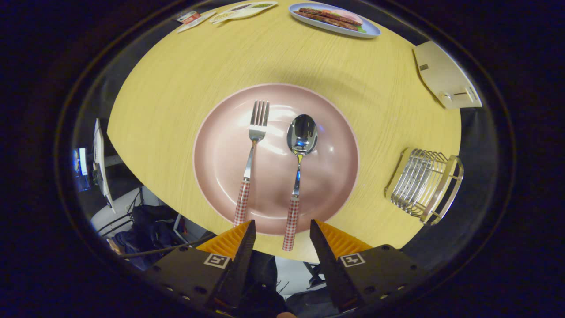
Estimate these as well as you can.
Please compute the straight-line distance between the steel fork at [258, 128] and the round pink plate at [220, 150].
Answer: approx. 0.058m
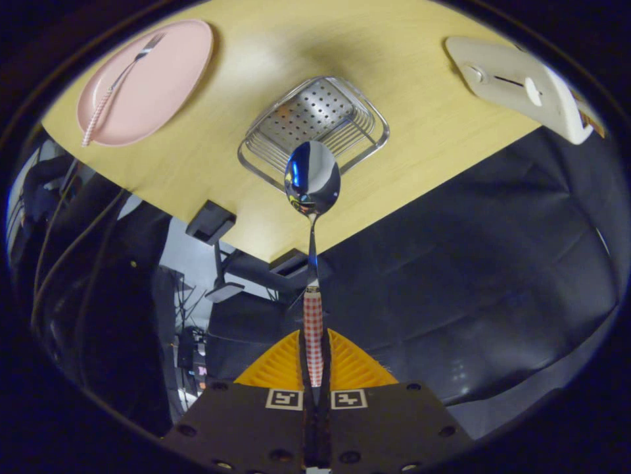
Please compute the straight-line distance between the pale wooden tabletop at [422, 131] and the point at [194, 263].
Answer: approx. 2.246m
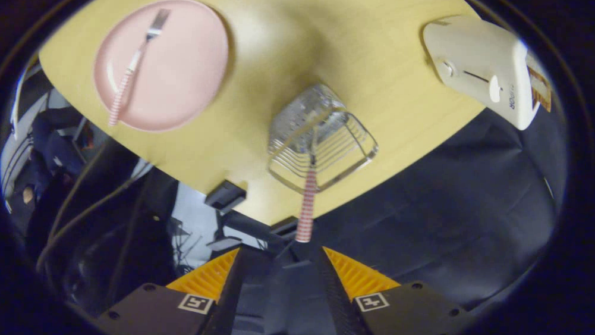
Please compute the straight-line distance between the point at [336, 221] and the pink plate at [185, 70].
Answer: approx. 0.911m
